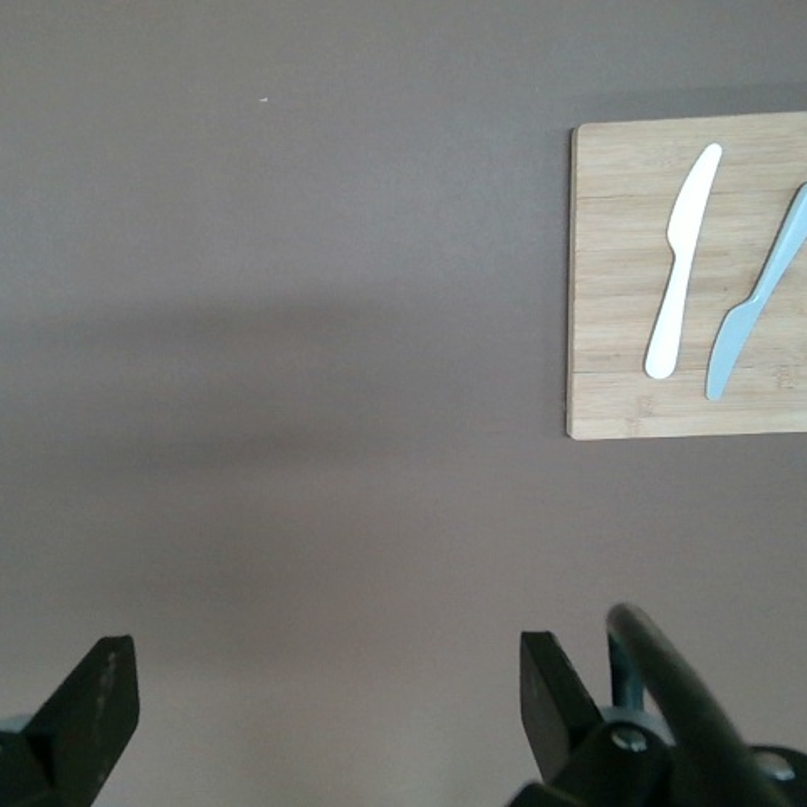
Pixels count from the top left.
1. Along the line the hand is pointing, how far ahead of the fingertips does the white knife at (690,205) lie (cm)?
33.1 centimetres
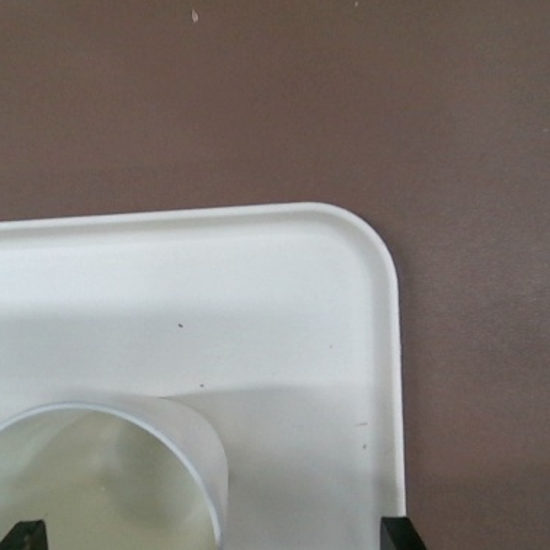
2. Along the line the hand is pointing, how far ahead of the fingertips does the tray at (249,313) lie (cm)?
6.9 centimetres
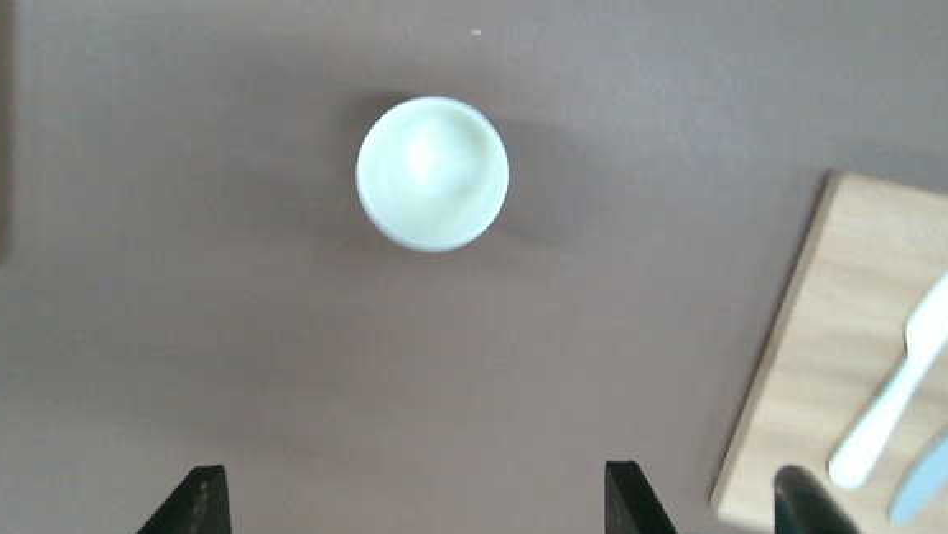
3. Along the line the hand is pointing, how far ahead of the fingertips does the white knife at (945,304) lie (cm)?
21.2 centimetres
